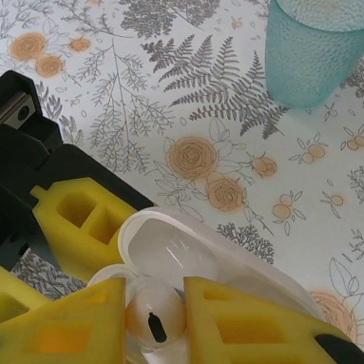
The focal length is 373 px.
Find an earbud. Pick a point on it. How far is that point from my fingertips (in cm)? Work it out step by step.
Where the fingertips would meet: at (154, 296), depth ≈ 9.3 cm
Earbud: at (151, 317), depth ≈ 8.5 cm
Ahead = object depth − fingertip depth = 8.5 − 9.3 = -0.8 cm
Right of the fingertips ≈ -0.1 cm
Down from the fingertips ≈ 0.2 cm
Distance = √(ahead² + right² + down²) = √((-0.8)² + (-0.1)² + 0.2²) = 0.8 cm
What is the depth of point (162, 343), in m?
0.086
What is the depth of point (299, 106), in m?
0.311
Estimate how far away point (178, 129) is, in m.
0.320
